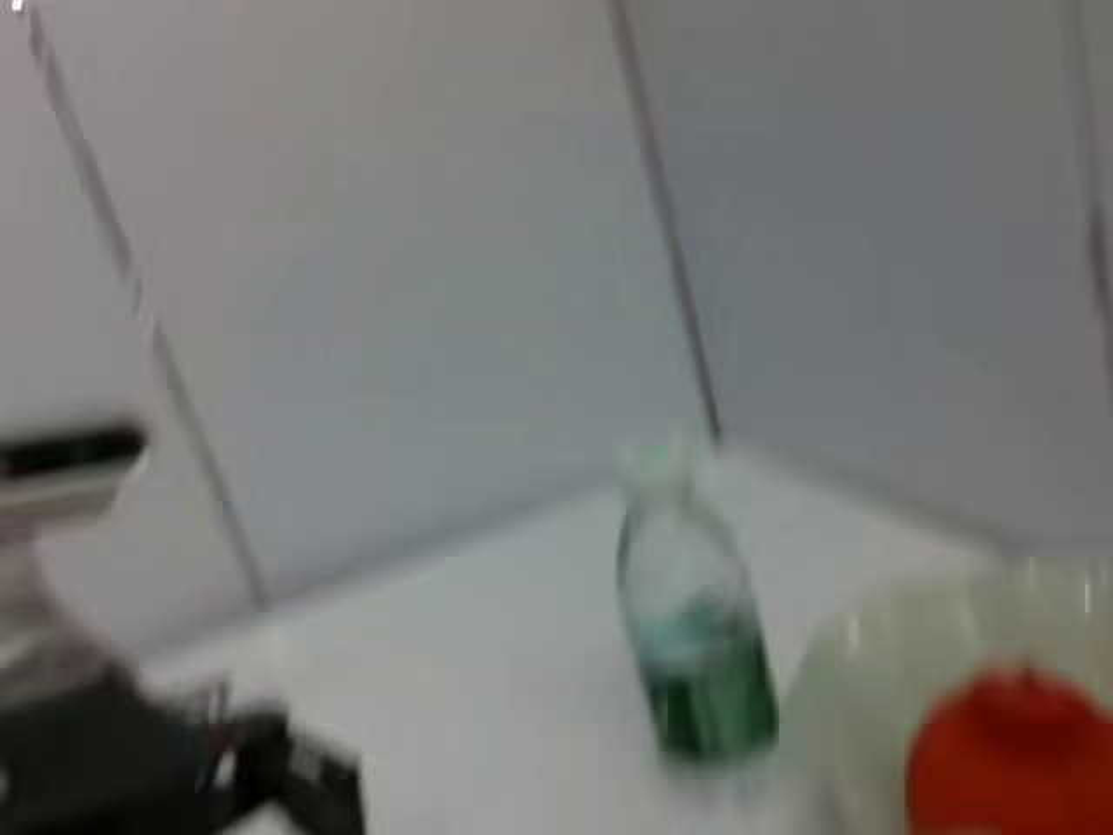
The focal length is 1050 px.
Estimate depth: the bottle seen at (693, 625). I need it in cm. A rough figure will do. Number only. 45
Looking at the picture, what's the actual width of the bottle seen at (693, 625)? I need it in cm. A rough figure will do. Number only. 6
